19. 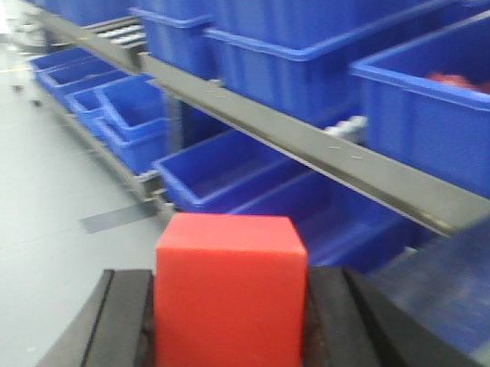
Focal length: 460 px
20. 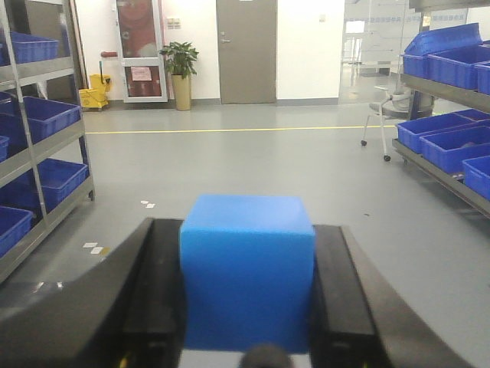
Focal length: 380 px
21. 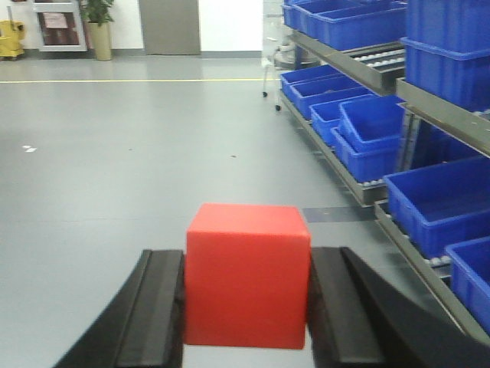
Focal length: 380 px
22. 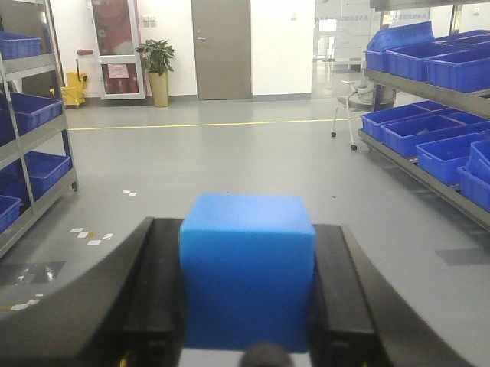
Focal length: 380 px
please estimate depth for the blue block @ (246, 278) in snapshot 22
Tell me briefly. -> Maybe 0.09 meters.
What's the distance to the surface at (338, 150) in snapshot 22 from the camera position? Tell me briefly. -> Around 3.43 meters.
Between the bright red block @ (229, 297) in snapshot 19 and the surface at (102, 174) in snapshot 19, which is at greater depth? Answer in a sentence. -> The surface at (102, 174) in snapshot 19 is further away.
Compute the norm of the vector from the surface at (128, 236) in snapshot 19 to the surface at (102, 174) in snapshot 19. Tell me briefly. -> 0.65 meters or so.
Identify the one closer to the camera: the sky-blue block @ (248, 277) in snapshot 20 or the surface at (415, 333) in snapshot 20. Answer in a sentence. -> The surface at (415, 333) in snapshot 20 is closer to the camera.
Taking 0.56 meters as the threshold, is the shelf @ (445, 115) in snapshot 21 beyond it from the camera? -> yes
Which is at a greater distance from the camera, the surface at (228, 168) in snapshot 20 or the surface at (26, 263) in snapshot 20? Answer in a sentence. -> I think the surface at (228, 168) in snapshot 20.
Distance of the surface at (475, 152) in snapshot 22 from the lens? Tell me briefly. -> About 1.86 meters from the camera.
